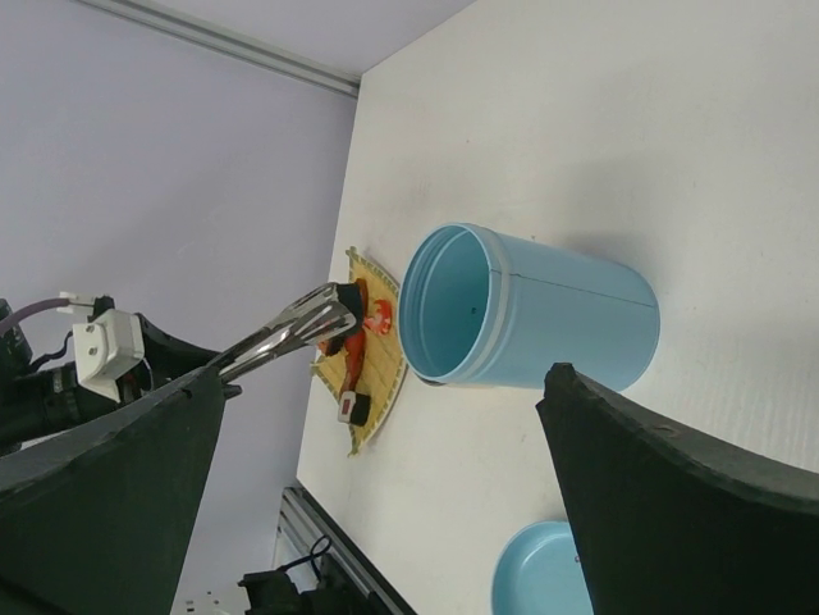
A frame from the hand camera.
Query: Width of the blue cylinder please. (Unit: inches)
Result: 3.7 inches.
Query: What does the blue cylinder measure lengthwise, in inches?
Result: 7.2 inches.
Query: please estimate depth for the blue cylinder
(Unit: inches)
Result: 12.7 inches.
